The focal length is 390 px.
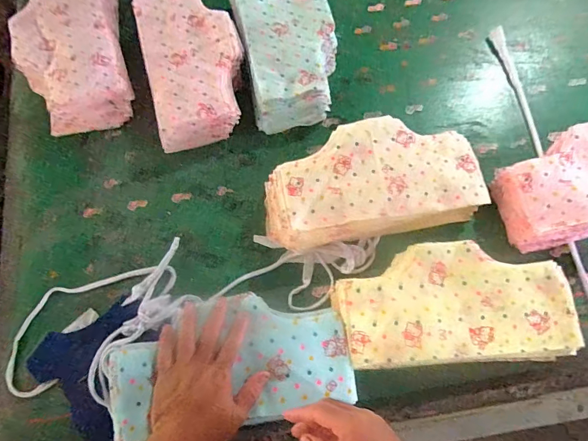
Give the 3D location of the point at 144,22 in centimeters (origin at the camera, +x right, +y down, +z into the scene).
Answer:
(-27.7, -36.2, 76.6)

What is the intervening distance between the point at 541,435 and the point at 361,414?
131.6 cm

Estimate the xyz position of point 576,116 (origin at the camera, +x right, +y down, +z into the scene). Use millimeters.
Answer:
(506, -182, 749)

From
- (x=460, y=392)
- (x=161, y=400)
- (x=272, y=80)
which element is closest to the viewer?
(x=161, y=400)

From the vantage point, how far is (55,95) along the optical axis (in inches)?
27.69

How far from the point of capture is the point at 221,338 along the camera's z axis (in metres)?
0.508

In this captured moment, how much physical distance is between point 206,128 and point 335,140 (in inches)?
8.79

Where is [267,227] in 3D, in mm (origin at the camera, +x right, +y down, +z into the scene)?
(-43, 14, 641)

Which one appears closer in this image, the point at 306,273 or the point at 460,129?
the point at 306,273

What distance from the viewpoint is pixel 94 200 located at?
685 mm

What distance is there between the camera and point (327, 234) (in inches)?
23.22

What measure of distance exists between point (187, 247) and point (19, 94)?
48.6cm

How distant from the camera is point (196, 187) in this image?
2.276ft

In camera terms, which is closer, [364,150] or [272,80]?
[364,150]

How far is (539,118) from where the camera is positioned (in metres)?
0.751

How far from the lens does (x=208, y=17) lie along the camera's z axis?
75.8cm

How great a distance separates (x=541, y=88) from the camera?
30.72 inches

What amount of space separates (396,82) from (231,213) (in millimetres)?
409

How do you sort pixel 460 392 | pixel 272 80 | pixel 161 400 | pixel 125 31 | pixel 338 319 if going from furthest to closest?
pixel 125 31, pixel 272 80, pixel 460 392, pixel 338 319, pixel 161 400

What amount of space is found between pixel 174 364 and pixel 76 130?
1.577 ft

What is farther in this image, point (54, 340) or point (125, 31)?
point (125, 31)

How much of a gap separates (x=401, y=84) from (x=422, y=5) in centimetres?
20.4

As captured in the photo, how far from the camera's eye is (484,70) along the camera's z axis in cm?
79.9
